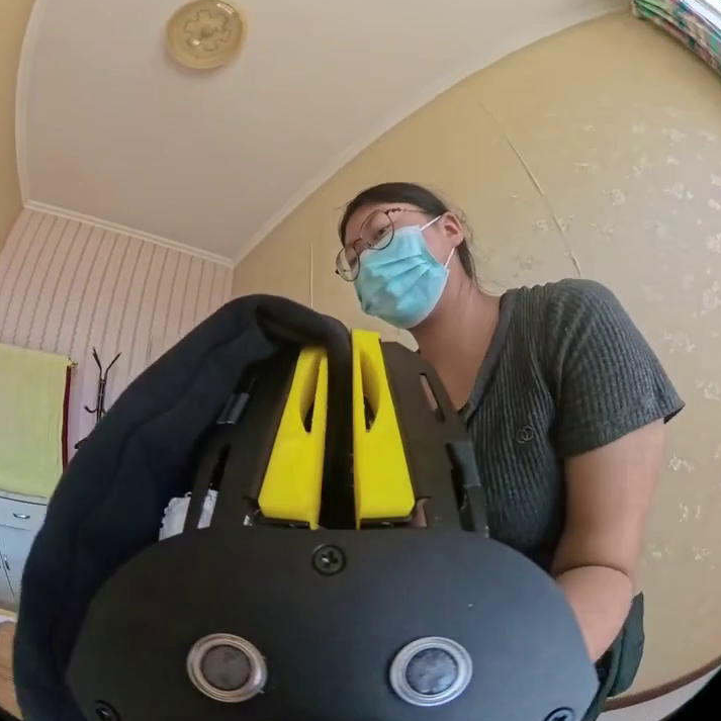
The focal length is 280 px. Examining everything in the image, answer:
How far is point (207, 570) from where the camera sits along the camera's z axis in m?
0.04

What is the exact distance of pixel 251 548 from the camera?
0.160 feet

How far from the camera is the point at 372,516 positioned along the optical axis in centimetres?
6.4

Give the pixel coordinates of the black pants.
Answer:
(125,469)

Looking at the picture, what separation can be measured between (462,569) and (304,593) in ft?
0.10

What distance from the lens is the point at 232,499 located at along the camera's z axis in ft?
0.20

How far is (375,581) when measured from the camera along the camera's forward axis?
4.6cm

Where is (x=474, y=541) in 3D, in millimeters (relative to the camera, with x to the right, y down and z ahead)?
(25, 39, 52)

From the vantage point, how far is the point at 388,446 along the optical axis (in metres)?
0.08

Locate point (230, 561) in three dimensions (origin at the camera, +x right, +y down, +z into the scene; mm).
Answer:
(-25, 41, 46)

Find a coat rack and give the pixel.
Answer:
(102, 378)

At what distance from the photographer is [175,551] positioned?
0.149 ft

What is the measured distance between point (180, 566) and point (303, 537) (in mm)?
28

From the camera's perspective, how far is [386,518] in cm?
6.4
